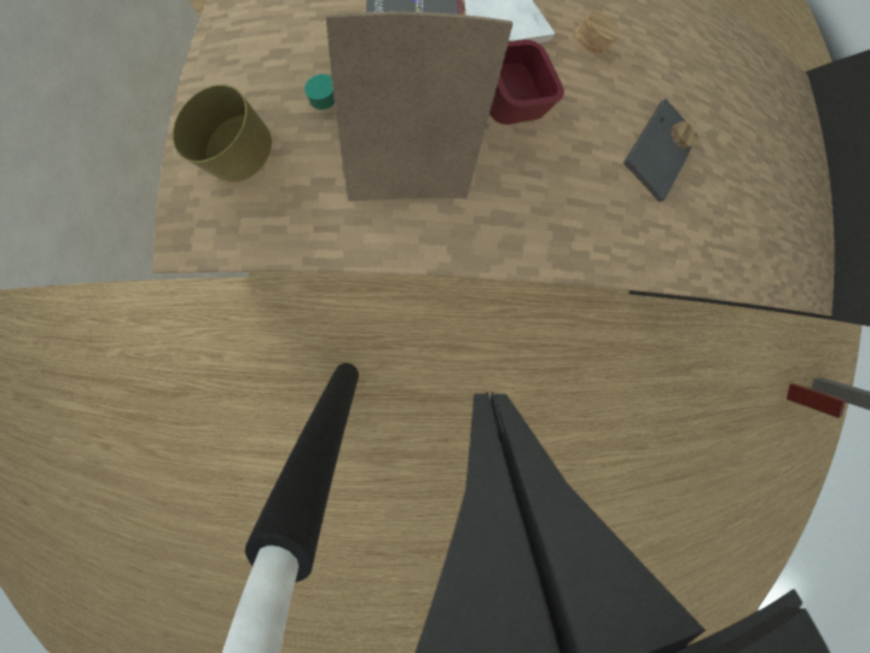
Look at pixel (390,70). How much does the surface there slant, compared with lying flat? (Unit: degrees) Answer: 62
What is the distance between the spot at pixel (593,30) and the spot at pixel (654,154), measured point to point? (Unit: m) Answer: 0.17
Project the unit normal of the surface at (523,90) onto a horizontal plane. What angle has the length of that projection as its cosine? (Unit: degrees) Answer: 90
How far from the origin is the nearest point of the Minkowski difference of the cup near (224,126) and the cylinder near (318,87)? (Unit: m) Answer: 0.05
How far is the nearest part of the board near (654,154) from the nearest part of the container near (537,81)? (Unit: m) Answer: 0.11
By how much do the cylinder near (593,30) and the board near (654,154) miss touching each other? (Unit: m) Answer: 0.10
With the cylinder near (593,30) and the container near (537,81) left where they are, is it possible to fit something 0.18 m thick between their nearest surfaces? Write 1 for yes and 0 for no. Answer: 0
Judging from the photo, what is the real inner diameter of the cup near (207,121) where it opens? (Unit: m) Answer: 0.07
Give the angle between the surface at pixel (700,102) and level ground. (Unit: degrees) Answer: 0
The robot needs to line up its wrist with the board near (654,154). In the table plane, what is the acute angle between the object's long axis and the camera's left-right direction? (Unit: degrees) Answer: 53
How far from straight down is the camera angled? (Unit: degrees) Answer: 11
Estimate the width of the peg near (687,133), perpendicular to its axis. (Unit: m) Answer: 0.03
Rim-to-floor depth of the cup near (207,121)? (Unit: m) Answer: 0.07
